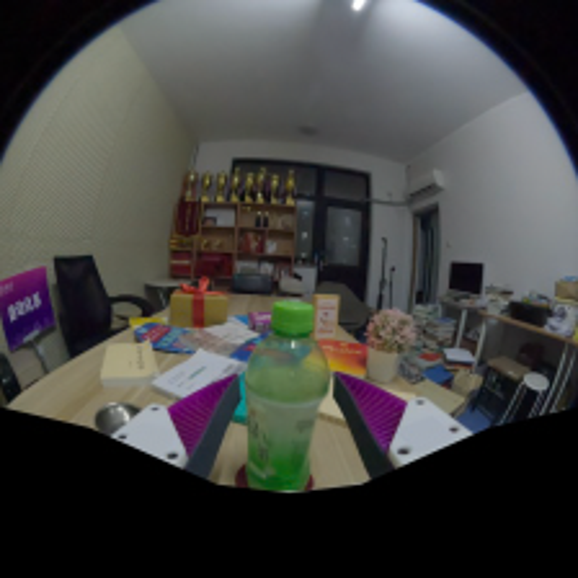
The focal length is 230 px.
(1) How far is the gold gift box at pixel <199, 308> from me, looking through this camera (feet)?
Solution: 2.3 feet.
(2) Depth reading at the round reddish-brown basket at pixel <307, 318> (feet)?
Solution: Not in this picture.
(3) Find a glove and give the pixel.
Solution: Not visible.
(4) how far between point <393, 295> and the shelf at pixel <238, 228>
Give it in feet.
Solution: 8.9 feet.
(5) Quick one: depth of point <347, 187> (feet)?
Solution: 10.9 feet.
